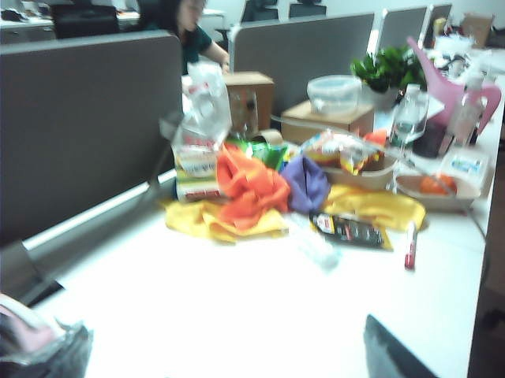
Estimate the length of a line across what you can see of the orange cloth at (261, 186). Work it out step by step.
Physical size ~ 15.0 cm
Edges: (220, 188), (288, 185)
Apparent size = sqrt((288 - 220)**2 + (188 - 185)**2) = 68 px
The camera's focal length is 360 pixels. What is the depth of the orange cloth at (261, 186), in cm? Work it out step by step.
Distance = focal length * physical size / apparent size = 360 * 15.0 / 68 = 79.4 cm
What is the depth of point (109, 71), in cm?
65.3
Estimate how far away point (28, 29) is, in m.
2.964
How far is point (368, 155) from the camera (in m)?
0.778
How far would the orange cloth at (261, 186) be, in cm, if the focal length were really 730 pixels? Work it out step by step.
Distance = focal length * physical size / apparent size = 730 * 15.0 / 68 = 161.0 cm
